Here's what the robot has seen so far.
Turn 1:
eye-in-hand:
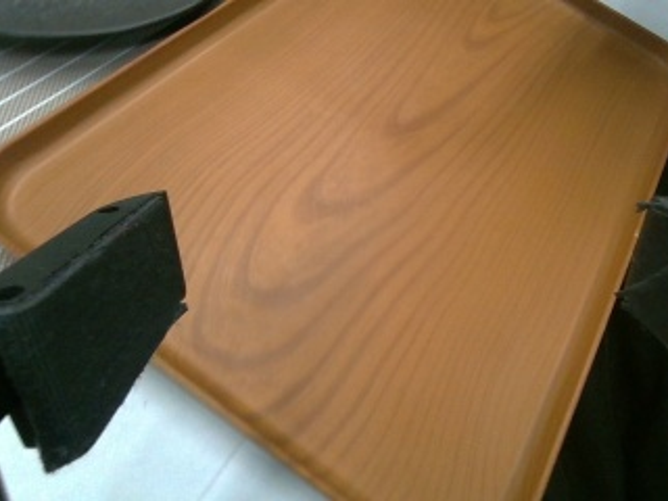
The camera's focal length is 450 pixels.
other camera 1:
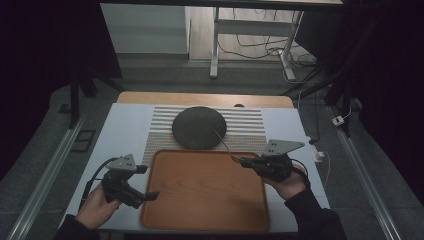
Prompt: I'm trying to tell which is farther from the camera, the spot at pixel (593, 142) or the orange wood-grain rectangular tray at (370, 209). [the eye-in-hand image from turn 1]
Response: The spot at pixel (593, 142).

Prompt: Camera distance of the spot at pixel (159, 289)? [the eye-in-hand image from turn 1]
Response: 8.4 cm.

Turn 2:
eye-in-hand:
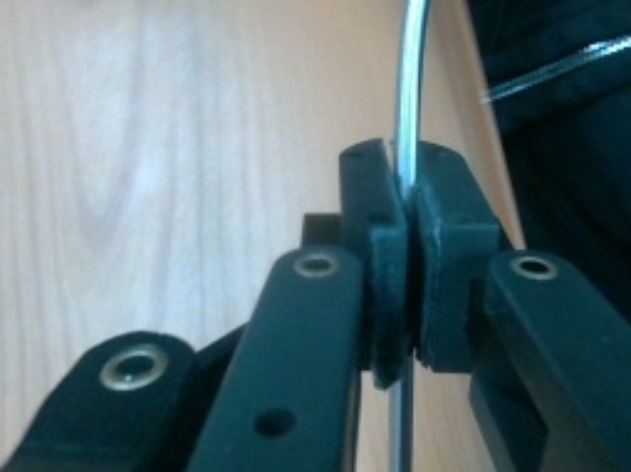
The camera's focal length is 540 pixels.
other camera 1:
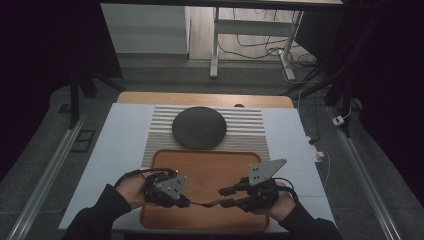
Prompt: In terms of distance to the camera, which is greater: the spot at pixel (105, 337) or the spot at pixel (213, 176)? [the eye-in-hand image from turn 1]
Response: The spot at pixel (213, 176).

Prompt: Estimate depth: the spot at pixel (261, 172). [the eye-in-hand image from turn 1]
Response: 22.9 cm.

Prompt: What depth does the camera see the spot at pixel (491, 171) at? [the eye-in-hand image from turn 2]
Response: 18.2 cm.

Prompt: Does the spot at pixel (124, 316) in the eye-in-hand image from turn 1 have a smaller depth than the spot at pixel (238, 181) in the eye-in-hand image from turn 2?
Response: Yes.

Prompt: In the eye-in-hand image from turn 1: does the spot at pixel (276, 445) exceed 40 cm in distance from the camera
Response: No.

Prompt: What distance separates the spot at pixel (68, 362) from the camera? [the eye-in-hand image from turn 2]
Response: 18.8 cm.

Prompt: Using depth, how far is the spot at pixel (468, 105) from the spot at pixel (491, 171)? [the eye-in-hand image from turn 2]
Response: 2.8 cm.

